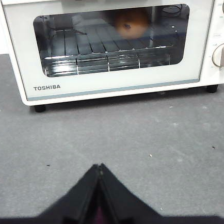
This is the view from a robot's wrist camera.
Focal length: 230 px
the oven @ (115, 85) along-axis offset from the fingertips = 11.2 inches
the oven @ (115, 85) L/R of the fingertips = right
